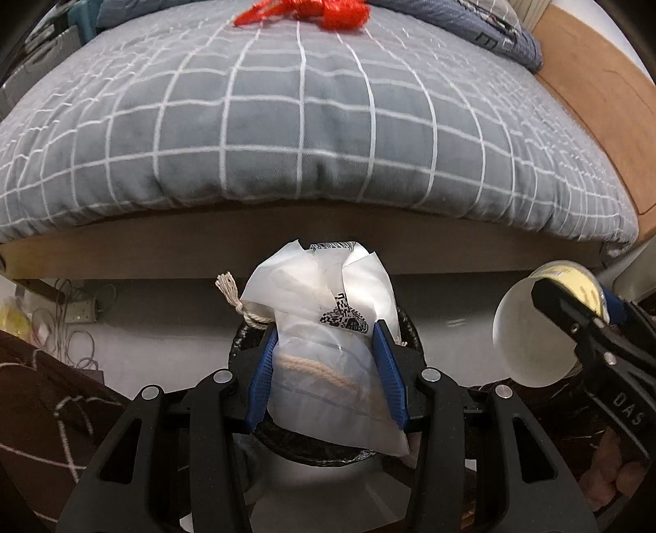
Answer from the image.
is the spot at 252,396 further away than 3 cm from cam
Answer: yes
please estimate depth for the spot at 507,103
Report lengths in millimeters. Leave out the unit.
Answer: 222
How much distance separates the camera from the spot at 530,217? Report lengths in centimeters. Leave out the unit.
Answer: 20.5
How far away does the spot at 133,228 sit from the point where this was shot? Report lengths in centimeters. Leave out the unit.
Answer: 19.9
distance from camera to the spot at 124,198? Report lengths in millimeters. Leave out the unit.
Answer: 139
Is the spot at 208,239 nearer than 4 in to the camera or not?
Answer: no
